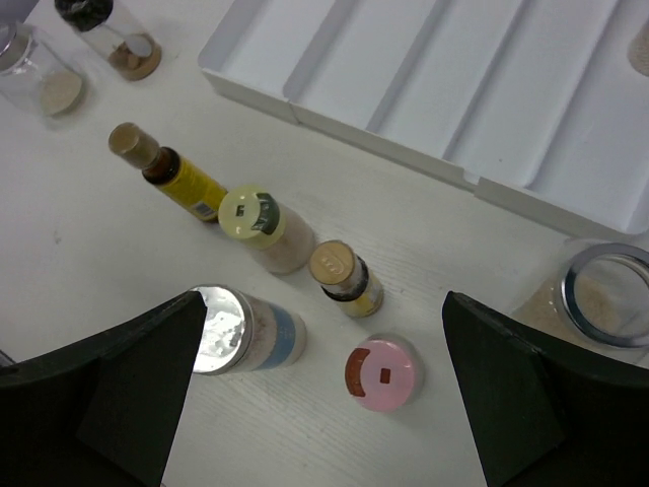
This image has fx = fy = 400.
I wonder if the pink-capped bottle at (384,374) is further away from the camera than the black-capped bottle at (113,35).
No

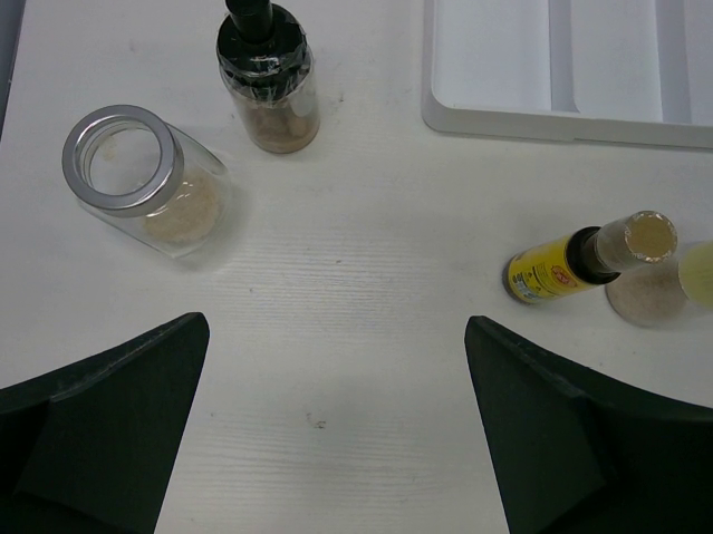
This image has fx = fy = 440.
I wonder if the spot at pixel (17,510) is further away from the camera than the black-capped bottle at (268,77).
No

